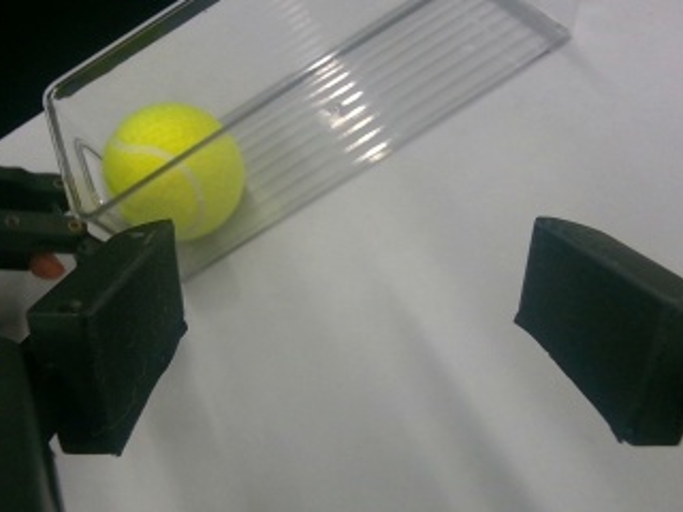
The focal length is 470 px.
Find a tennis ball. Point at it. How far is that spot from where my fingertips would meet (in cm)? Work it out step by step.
Where the fingertips would meet: at (356, 282), depth: about 11.2 cm
Tennis ball: at (188, 195), depth: about 21.0 cm
Forward = object depth - fingertip depth = 21.0 - 11.2 = 9.8 cm
Right of the fingertips: about -6.8 cm
Down from the fingertips: about -3.4 cm
Straight-line distance = sqrt(forward^2 + right^2 + down^2) = sqrt(9.8^2 + (-6.8)^2 + (-3.4)^2) = 12.4 cm
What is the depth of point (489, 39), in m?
0.264
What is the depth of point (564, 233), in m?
0.087
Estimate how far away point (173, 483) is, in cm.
20.3
